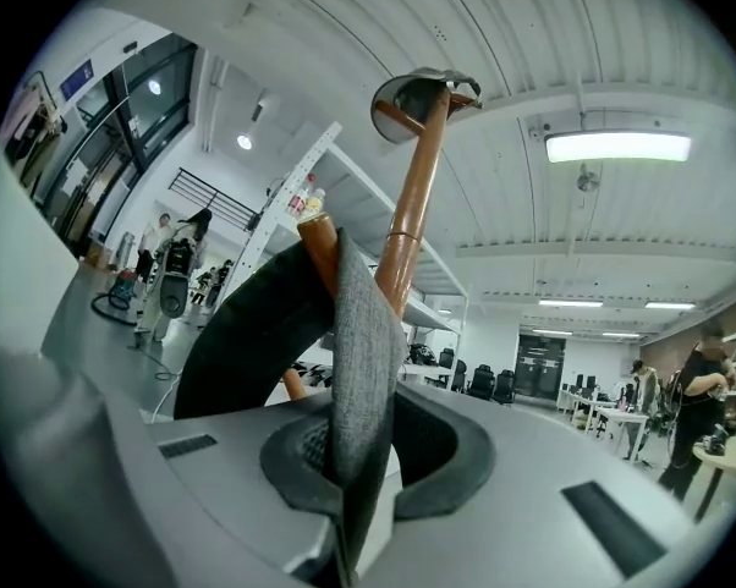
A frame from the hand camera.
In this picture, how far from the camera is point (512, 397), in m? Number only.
3.489

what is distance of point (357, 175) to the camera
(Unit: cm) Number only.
79.2

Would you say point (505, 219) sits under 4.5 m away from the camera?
yes

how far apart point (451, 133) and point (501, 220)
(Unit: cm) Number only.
140.4

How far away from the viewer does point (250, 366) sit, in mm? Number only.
106

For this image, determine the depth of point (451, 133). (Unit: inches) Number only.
41.7

